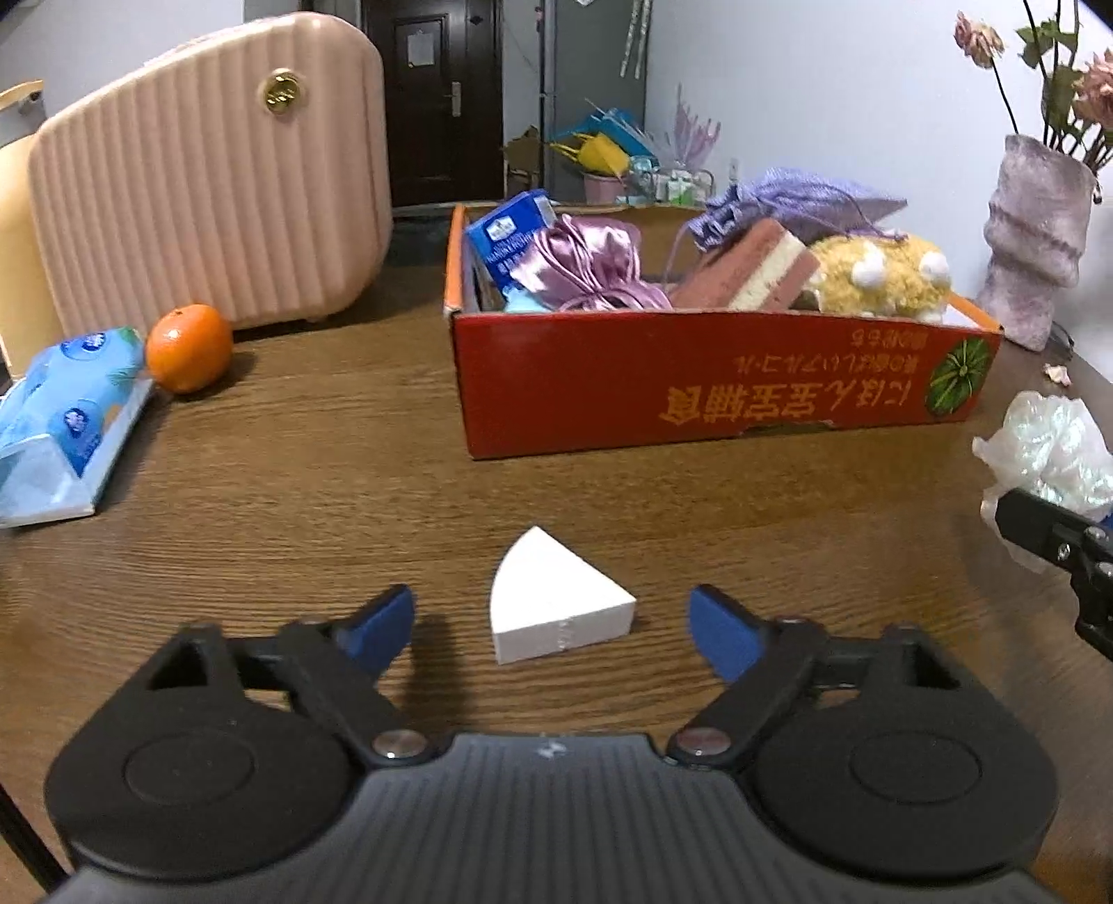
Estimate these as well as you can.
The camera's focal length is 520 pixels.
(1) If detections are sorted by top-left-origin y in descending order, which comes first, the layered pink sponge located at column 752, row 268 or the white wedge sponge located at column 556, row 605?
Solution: the white wedge sponge
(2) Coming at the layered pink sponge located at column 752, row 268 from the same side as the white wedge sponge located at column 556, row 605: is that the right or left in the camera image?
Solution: left
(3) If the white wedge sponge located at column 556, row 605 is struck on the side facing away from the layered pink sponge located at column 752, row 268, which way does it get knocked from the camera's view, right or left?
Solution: right
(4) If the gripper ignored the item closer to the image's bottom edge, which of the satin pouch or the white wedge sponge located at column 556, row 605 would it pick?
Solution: the satin pouch
